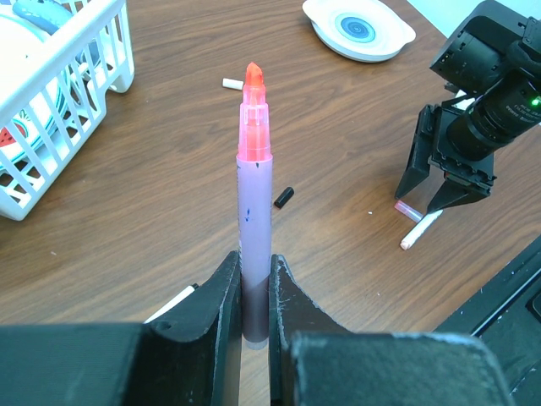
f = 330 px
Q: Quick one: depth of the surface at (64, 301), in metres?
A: 0.333 meters.
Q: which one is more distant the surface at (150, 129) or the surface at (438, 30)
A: The surface at (438, 30).
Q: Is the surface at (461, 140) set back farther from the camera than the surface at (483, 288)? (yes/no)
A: No.
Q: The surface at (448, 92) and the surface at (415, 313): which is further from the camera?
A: The surface at (448, 92).
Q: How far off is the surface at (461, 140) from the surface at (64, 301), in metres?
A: 0.458 meters.
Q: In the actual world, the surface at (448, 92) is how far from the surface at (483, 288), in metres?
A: 0.368 meters.
